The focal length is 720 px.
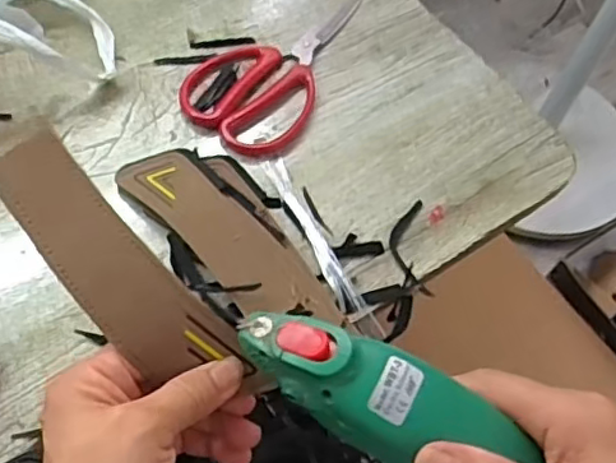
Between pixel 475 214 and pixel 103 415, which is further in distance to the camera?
pixel 475 214

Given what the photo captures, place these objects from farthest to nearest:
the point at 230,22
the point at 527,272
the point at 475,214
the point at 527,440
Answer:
the point at 527,272
the point at 230,22
the point at 475,214
the point at 527,440

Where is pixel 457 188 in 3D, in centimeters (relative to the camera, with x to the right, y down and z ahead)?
(11.0, -3.2, 54.5)

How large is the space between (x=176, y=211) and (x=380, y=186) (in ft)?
0.502

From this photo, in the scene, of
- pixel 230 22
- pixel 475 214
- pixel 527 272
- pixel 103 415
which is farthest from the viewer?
pixel 527 272

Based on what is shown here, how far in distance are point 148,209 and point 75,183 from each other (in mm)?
191

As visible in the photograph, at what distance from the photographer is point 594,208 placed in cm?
125.2

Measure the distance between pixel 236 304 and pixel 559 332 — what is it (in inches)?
26.70

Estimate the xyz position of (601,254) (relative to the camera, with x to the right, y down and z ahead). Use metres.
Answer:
(0.462, 0.036, 1.183)

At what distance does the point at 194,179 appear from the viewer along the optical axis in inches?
19.62

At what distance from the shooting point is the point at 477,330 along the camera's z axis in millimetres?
1040

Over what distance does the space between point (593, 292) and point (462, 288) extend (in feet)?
0.667

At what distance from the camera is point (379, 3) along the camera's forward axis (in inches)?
25.23

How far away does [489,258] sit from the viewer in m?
1.052

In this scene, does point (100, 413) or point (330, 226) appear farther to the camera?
point (330, 226)

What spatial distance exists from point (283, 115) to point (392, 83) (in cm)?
9.8

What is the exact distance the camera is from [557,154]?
569mm

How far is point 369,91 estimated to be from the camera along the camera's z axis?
58.7cm

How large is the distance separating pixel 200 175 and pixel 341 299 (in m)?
0.129

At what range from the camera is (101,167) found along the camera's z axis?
0.524 m

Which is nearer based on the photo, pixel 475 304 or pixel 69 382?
pixel 69 382

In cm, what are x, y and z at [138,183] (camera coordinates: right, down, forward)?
(-12.0, -3.4, 50.3)

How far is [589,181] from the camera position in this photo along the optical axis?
4.109ft
